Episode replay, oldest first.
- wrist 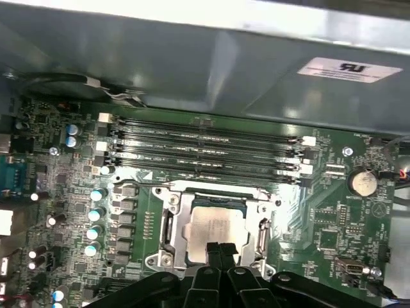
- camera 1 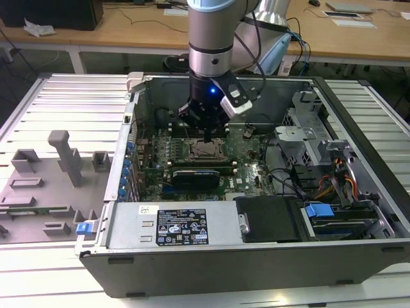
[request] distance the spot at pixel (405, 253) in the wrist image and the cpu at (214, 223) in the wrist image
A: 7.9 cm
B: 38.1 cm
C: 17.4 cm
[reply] C
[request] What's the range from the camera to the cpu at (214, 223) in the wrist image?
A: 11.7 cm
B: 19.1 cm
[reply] B
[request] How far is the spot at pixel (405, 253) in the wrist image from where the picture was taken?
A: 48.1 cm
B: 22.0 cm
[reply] B
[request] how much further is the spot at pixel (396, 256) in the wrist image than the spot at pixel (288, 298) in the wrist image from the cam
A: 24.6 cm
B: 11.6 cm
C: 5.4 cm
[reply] B
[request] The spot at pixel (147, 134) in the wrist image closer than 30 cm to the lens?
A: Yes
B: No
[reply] A
